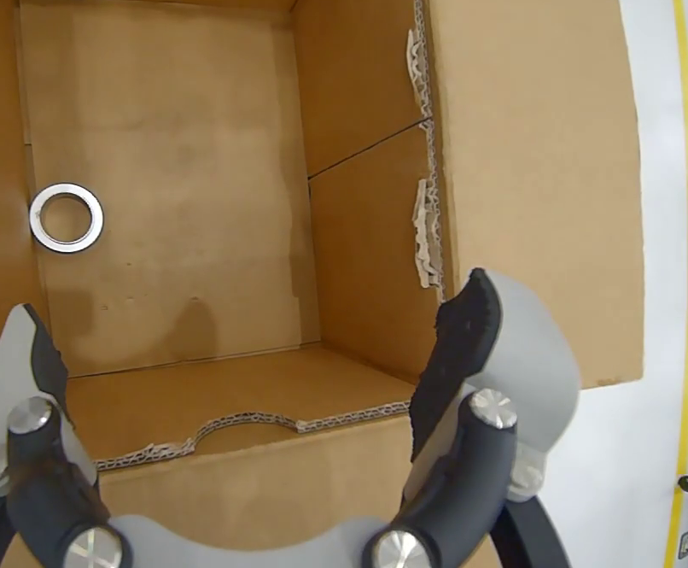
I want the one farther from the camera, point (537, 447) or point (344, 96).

point (344, 96)

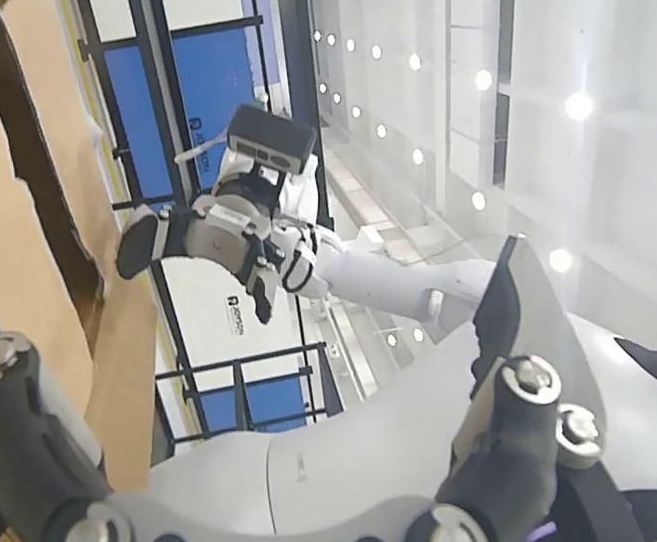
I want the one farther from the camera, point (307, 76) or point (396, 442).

point (307, 76)

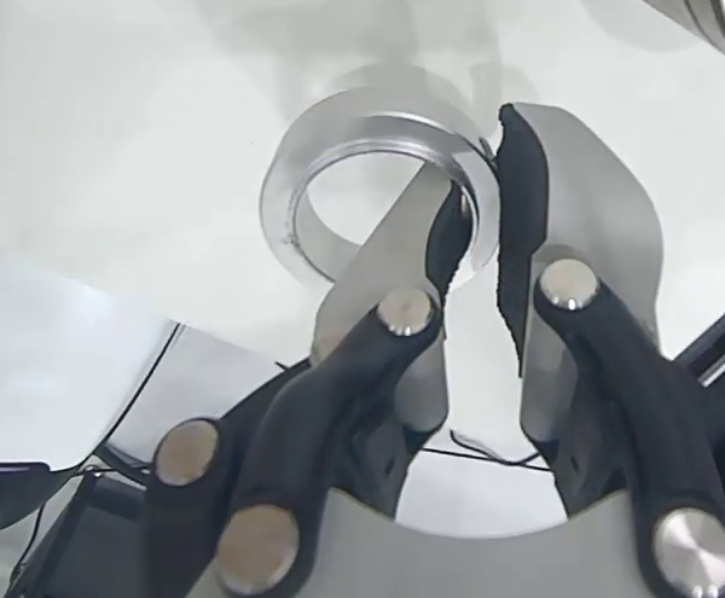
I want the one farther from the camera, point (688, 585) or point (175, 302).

point (175, 302)

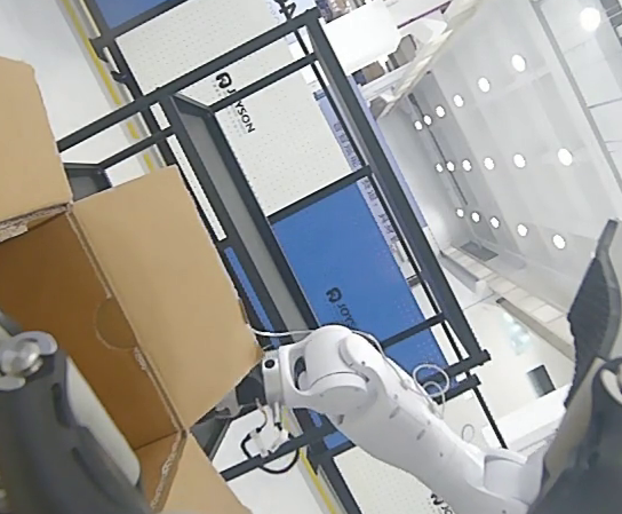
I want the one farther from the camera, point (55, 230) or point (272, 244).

point (272, 244)

